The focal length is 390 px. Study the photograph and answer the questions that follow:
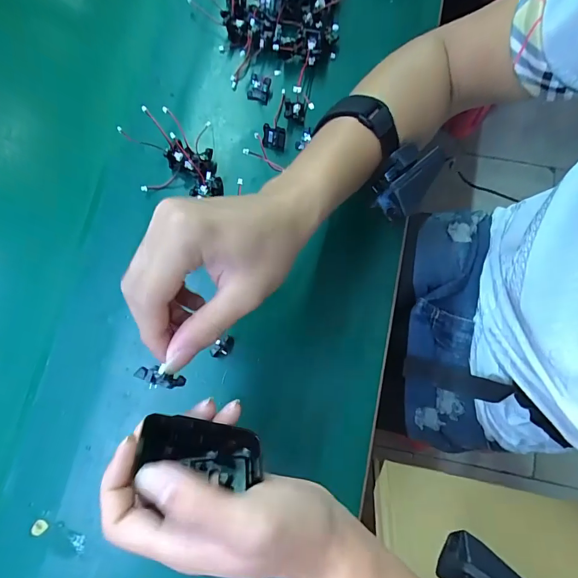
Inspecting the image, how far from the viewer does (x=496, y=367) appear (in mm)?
410

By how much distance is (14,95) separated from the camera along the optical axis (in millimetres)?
1014

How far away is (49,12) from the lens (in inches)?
32.24

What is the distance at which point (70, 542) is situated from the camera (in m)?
0.315

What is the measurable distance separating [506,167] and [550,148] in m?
0.120

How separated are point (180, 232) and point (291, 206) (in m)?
0.076

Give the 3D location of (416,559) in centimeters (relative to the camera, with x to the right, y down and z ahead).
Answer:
(10.6, 22.5, 31.9)

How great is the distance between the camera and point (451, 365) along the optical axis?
0.427 m

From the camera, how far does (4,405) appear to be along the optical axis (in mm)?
357

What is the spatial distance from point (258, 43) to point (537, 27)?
0.275 m

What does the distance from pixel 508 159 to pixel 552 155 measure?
5.39 inches

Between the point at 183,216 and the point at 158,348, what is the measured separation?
76 mm

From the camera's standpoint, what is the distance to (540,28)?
259 mm

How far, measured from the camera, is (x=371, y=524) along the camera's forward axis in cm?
32.7

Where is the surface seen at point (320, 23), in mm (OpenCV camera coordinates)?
(32, -274, 412)

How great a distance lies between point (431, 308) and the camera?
0.462 meters

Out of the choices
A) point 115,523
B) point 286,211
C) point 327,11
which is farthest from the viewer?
point 327,11

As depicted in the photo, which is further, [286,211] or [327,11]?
[327,11]

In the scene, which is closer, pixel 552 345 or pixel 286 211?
pixel 286 211

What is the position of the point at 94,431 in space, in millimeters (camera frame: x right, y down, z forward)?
(-173, 127, 343)

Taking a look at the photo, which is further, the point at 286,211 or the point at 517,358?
the point at 517,358

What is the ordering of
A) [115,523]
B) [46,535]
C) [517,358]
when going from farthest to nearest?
[517,358] → [46,535] → [115,523]
